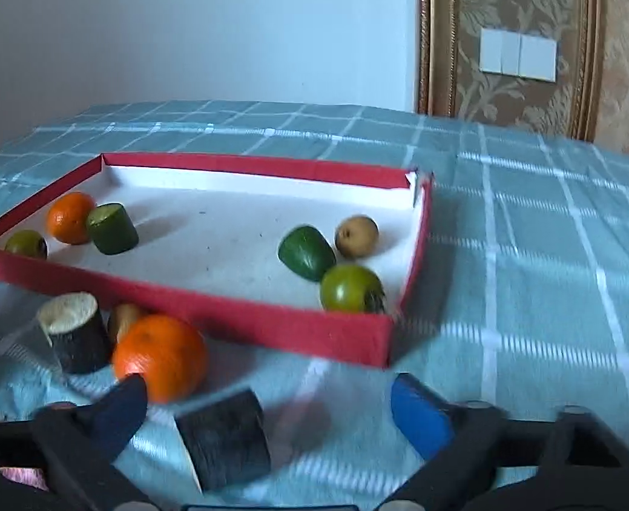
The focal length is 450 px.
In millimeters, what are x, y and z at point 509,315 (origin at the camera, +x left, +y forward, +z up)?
(-121, 260, -35)

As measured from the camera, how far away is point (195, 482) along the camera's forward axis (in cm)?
16.6

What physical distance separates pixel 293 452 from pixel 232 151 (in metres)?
0.402

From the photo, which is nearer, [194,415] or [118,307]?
[194,415]

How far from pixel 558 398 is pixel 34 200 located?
1.362ft

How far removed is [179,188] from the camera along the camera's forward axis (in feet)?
1.351

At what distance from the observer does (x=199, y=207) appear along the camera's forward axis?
1.239ft

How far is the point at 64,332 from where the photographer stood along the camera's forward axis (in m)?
0.198

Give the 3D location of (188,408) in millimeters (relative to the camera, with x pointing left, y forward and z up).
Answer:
(58, 198, -72)

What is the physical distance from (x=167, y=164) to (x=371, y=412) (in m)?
0.312

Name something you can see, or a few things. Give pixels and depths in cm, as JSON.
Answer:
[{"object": "red tray", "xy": [323, 336], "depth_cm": 21.8}]

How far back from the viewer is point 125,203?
39.0 cm

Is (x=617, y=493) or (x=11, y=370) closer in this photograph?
(x=617, y=493)

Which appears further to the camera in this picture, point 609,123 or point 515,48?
point 609,123

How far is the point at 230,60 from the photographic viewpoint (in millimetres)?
911

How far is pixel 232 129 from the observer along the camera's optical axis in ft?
1.913

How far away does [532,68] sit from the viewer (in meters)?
0.797

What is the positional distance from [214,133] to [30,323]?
0.392 m
